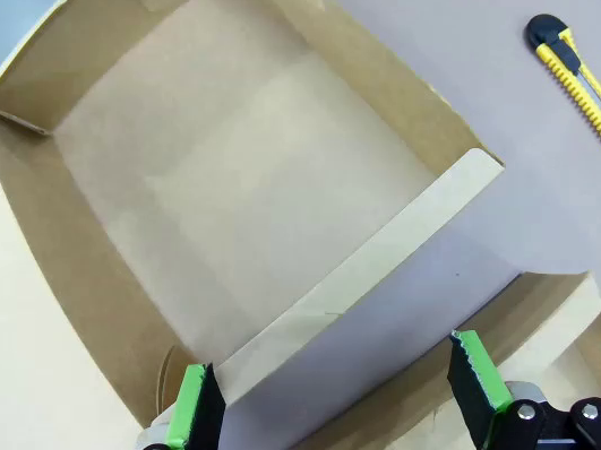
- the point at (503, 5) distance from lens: 24.3 cm
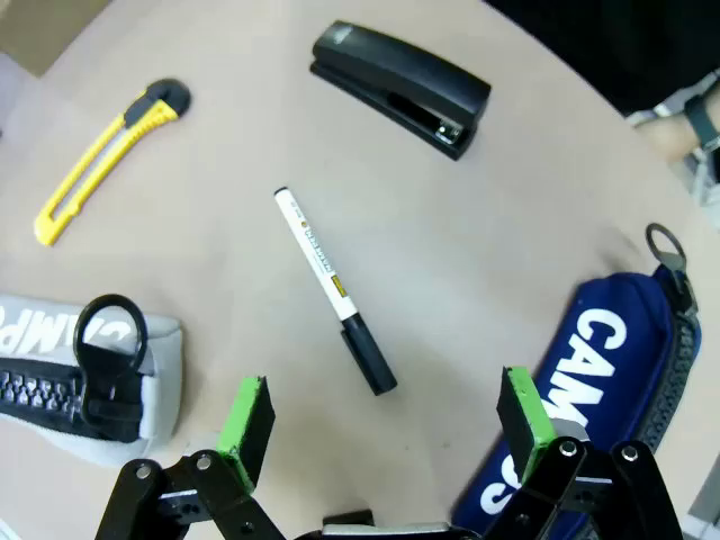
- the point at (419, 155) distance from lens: 26.0 cm
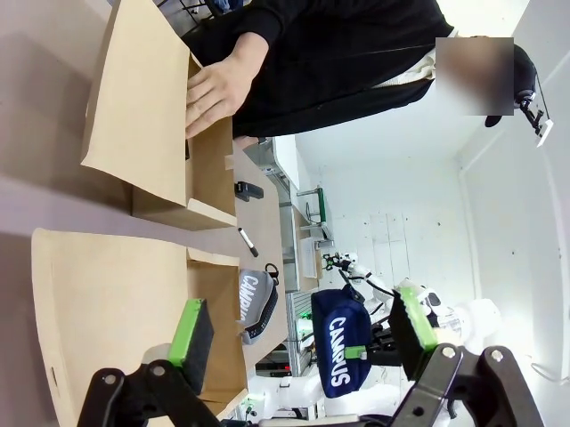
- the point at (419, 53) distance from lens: 65.3 cm
